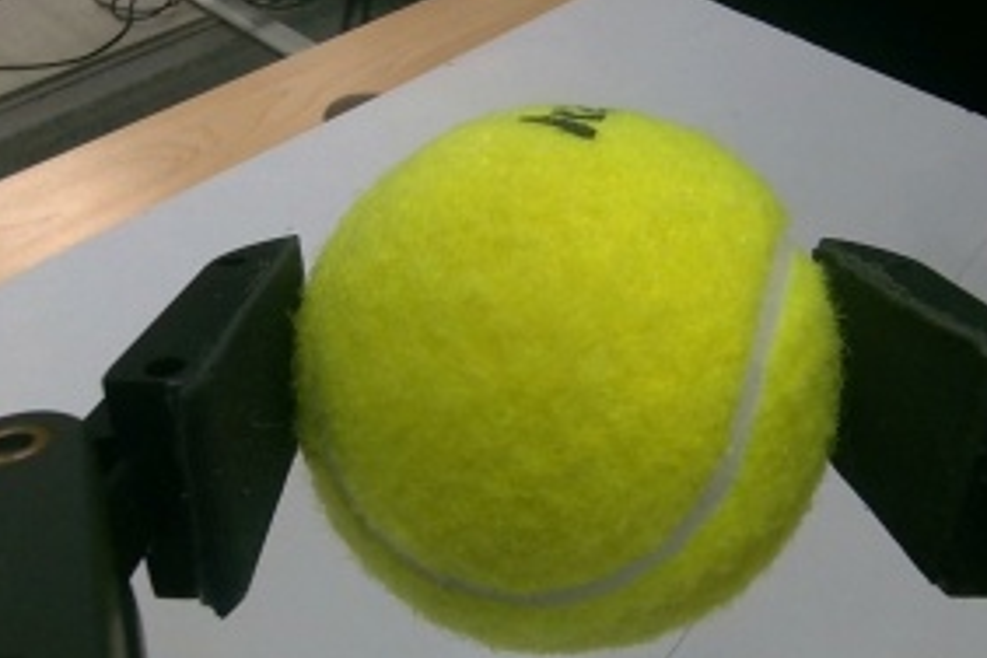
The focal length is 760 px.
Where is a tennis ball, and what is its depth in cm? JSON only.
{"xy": [561, 372], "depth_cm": 5.9}
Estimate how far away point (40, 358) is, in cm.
29.6
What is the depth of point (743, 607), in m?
0.250
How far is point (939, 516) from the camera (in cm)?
8.0
